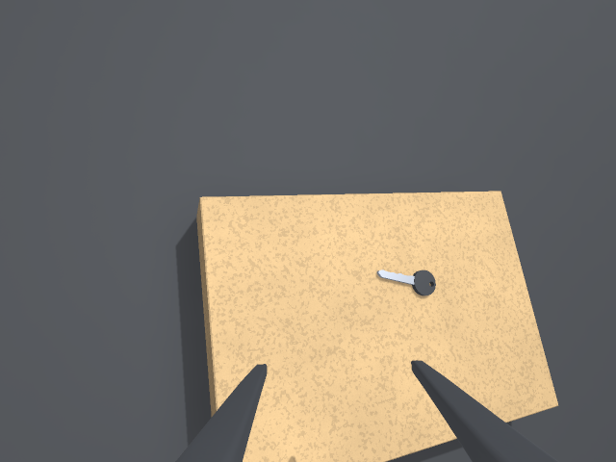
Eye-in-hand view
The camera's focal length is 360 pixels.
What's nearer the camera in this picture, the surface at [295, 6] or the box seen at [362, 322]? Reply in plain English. Of the surface at [295, 6] and the box seen at [362, 322], the lower depth value goes to the box seen at [362, 322].
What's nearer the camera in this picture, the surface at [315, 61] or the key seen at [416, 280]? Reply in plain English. Of the surface at [315, 61] and the key seen at [416, 280], the lower depth value goes to the key seen at [416, 280].
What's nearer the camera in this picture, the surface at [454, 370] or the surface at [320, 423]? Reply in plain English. Of the surface at [454, 370] and the surface at [320, 423], the lower depth value goes to the surface at [320, 423].
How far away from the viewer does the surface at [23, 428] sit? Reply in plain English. From the viewpoint of this photo, the surface at [23, 428] is 21cm away.
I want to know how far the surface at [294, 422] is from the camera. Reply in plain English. The distance from the camera to the surface at [294, 422] is 21cm.
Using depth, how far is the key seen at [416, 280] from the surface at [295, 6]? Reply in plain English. The distance separating the key seen at [416, 280] and the surface at [295, 6] is roughly 28cm.
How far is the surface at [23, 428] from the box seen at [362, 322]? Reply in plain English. The vector from the surface at [23, 428] to the box seen at [362, 322] has a length of 21cm.
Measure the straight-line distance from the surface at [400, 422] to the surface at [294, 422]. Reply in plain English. Taking depth into account, the surface at [400, 422] and the surface at [294, 422] are 7cm apart.
